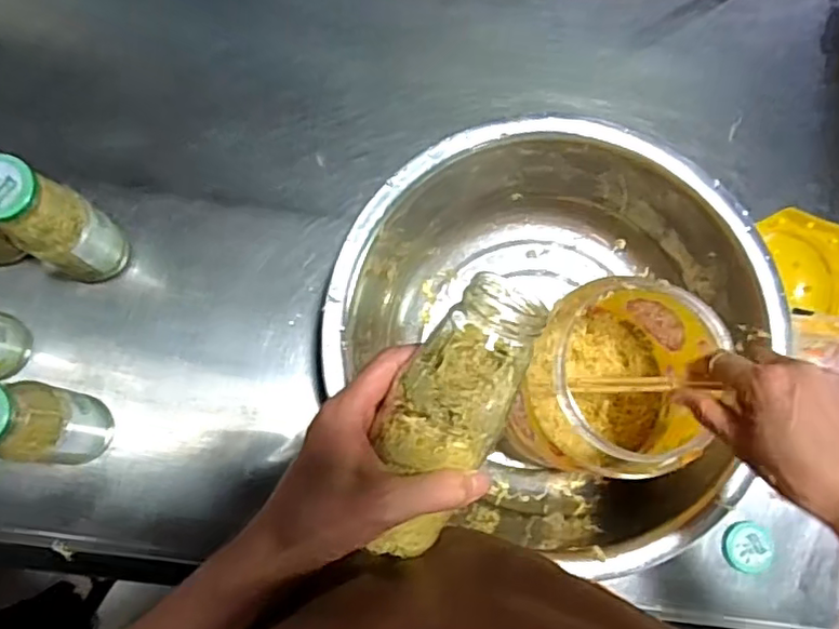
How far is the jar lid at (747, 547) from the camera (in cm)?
65.0
